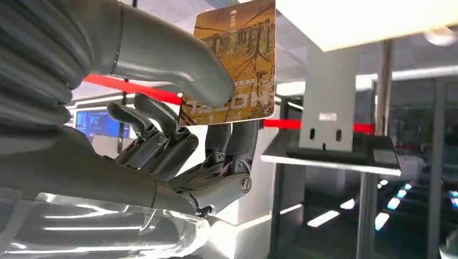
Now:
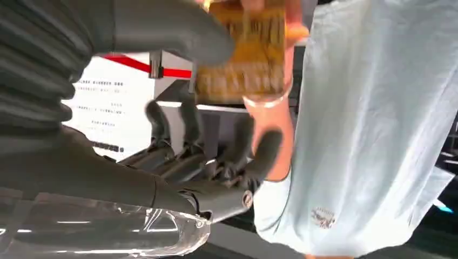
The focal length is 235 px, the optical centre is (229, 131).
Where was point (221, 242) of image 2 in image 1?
out of view
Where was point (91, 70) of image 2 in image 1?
hidden
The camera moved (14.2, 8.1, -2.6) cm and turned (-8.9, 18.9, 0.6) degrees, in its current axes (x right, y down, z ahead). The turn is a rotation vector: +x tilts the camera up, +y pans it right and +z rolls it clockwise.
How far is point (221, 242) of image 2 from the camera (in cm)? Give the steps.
Same point in image 1: out of view, so can't triangulate
Estimated depth ≈ 349.6 cm
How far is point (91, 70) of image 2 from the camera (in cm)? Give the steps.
Same point in image 1: hidden, so can't triangulate
Estimated depth ≈ 322.9 cm
